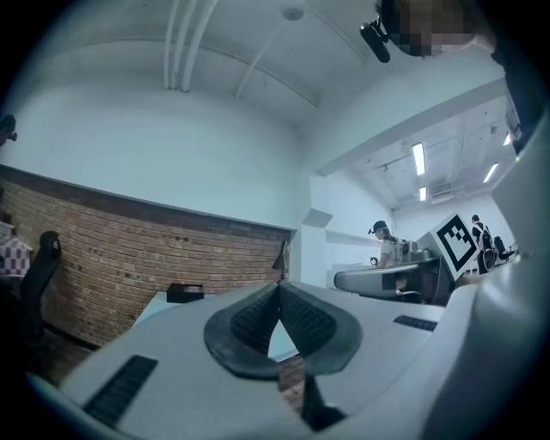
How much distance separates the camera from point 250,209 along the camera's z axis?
1168mm

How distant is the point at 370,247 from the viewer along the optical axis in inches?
109.18

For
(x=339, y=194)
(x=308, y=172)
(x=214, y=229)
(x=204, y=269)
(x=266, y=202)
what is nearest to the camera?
(x=204, y=269)

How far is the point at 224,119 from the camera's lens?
1.188 m

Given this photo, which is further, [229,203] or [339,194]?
[339,194]

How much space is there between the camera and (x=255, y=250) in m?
1.256

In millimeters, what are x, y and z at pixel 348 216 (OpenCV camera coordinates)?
(1311, -22, 2195)

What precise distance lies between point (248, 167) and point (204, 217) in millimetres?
652

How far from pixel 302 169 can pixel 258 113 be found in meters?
1.016

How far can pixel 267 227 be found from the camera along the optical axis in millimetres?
1385

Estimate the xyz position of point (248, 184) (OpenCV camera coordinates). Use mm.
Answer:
(-265, -325, 1208)

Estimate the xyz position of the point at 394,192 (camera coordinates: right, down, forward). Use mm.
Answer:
(3939, -872, 3406)

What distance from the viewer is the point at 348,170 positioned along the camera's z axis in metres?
2.688

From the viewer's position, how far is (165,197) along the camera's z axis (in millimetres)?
792

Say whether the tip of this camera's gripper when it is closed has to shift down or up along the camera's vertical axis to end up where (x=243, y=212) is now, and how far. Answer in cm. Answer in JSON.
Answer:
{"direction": "up", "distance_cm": 10.2}

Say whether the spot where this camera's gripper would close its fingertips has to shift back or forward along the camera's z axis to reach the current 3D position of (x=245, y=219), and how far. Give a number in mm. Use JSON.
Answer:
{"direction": "forward", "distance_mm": 1010}

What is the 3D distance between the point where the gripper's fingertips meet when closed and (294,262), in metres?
1.356

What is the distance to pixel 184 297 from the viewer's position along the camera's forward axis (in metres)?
0.670

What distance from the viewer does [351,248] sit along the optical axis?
220.1 centimetres

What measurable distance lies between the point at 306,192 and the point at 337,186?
1.158 metres

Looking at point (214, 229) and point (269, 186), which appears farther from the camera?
point (269, 186)

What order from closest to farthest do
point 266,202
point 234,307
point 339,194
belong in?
1. point 234,307
2. point 266,202
3. point 339,194

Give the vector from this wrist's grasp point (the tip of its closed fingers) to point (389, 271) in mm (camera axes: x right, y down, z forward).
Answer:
(119, 7, 3)

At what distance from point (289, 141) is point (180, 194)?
5.065 feet

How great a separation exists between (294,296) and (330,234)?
1.972 m

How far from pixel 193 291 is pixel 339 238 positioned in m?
2.078

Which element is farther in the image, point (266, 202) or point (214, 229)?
point (266, 202)
